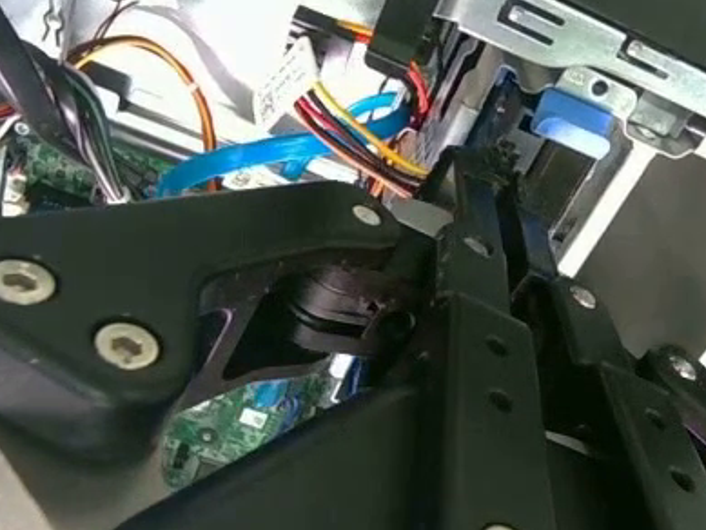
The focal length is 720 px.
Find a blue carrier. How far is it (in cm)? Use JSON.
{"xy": [576, 111], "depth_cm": 15.0}
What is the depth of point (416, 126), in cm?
22.3
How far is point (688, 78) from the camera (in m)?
0.137
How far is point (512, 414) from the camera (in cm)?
8.0
